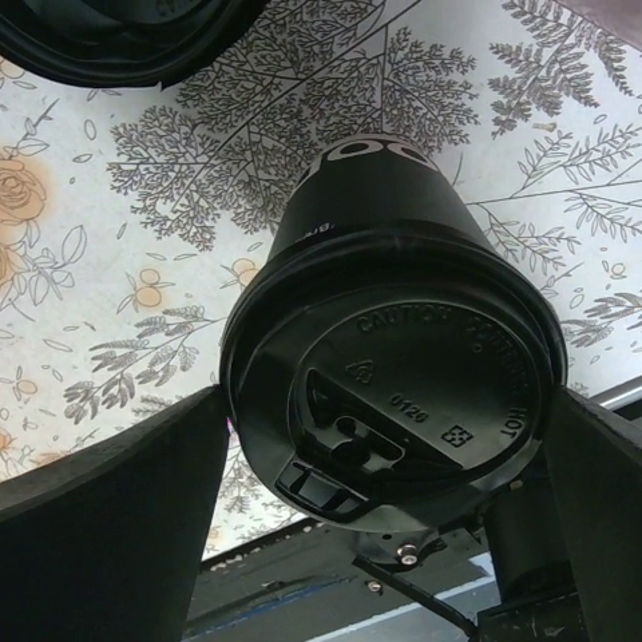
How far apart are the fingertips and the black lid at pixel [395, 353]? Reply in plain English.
The gap between the jaw tips and the black lid at pixel [395, 353] is about 2.3 centimetres.
